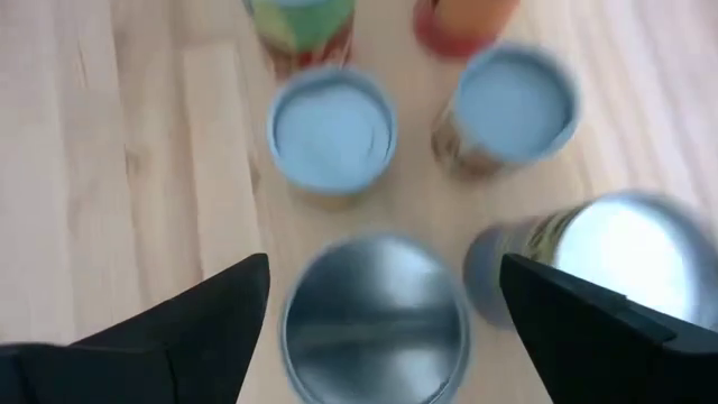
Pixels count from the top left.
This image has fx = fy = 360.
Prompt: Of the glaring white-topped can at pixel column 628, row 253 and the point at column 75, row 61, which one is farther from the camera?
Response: The point at column 75, row 61 is the more distant one.

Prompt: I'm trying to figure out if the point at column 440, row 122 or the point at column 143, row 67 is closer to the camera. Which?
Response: That would be the point at column 440, row 122.

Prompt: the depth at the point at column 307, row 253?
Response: It's 26.8 cm away.

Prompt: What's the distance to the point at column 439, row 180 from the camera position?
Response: Looks like 27.6 cm.

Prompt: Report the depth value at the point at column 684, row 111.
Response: The depth is 30.0 cm.

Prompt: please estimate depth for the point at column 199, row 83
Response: 28.6 cm from the camera.

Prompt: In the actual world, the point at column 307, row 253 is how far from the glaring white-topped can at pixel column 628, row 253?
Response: The distance is about 19.2 cm.

